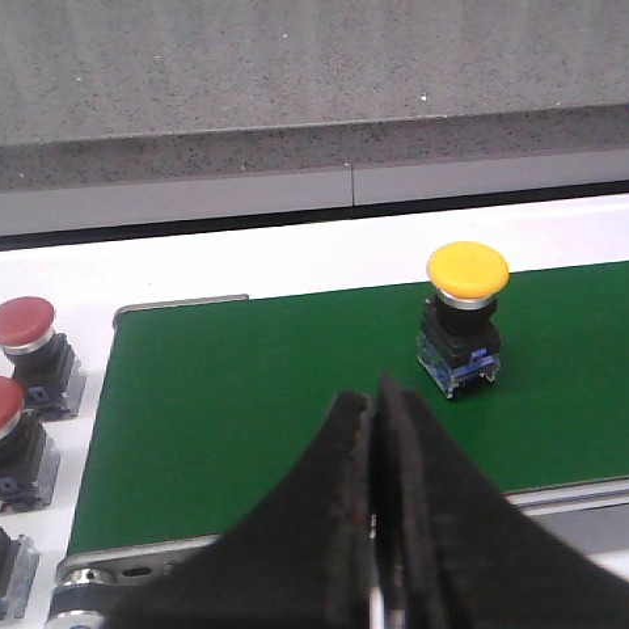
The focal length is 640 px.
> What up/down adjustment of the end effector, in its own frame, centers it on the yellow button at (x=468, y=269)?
2.7 cm down
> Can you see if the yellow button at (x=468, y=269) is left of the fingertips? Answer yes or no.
no
